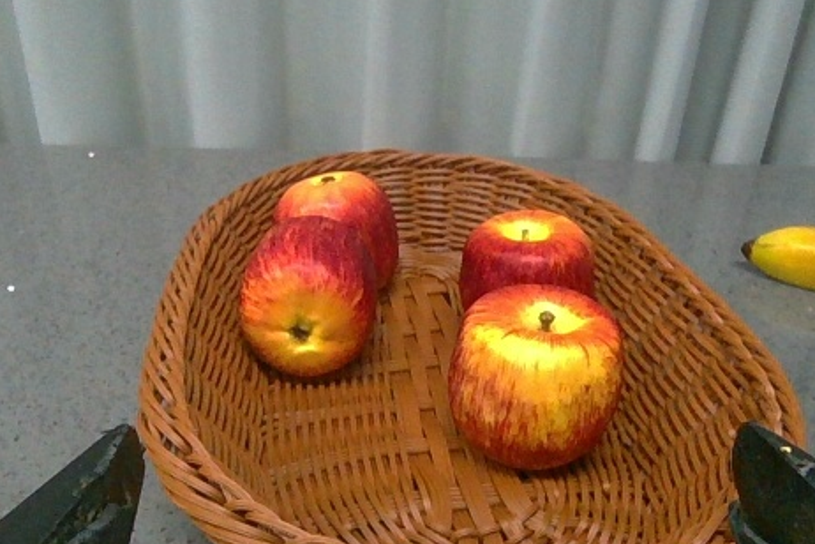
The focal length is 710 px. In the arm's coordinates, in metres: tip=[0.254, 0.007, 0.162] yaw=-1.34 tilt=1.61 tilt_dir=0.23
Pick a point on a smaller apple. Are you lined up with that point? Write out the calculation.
Smaller apple: pixel (523, 246)
Spot straight below the gripper: below the image
Error right in the image: about 0.068 m
Error up in the image: about 0.224 m
Image right, in the arm's axes = (cos(yaw), sin(yaw)) = (cos(-1.34), sin(-1.34)) = (0.229, -0.973)
Image up, in the arm's axes = (-sin(yaw), cos(yaw)) = (0.973, 0.229)
Move = error right * image right + error up * image up = 0.068 * (0.229, -0.973) + 0.224 * (0.973, 0.229) = (0.234, -0.015) m
New position = tip + move = (0.254, 0.007) + (0.234, -0.015) = (0.488, -0.008) m
Distance to move = sqrt(0.234^2 + (-0.015)^2) = 0.234 m
Lined up (within 0.02 m)? 0.234 >= 0.02, so no
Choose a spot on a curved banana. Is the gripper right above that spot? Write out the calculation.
Curved banana: pixel (808, 258)
Spot straight below the gripper: below the image
Error right in the image: about 0.277 m
Error up in the image: about 0.321 m
Image right, in the arm's axes = (cos(yaw), sin(yaw)) = (cos(-1.34), sin(-1.34)) = (0.229, -0.973)
Image up, in the arm's axes = (-sin(yaw), cos(yaw)) = (0.973, 0.229)
Move = error right * image right + error up * image up = 0.277 * (0.229, -0.973) + 0.321 * (0.973, 0.229) = (0.376, -0.196) m
New position = tip + move = (0.254, 0.007) + (0.376, -0.196) = (0.630, -0.189) m
Distance to move = sqrt(0.376^2 + (-0.196)^2) = 0.424 m
Lined up (within 0.02 m)? 0.424 >= 0.02, so no
